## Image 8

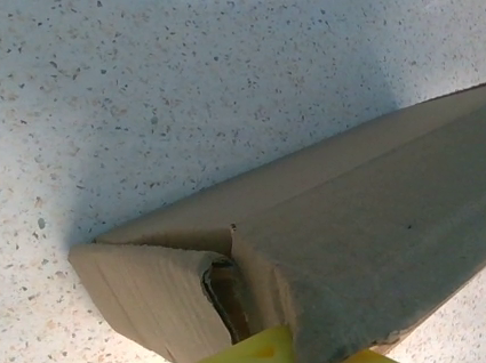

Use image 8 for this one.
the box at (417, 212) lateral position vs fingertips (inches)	1.3 right
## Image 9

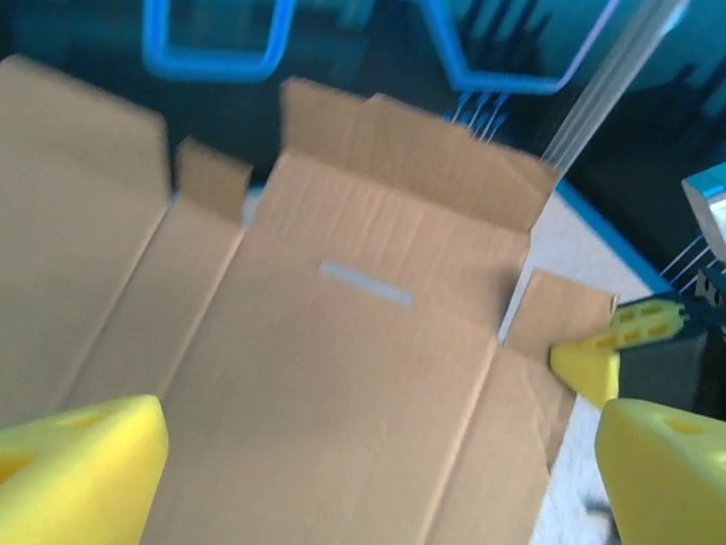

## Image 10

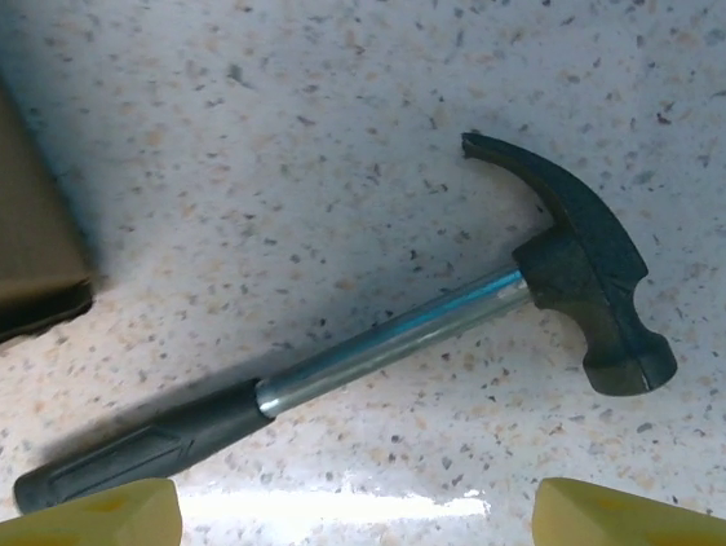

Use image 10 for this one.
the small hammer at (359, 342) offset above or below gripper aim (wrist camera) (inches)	0.5 up
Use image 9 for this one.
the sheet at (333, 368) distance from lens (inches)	11.0
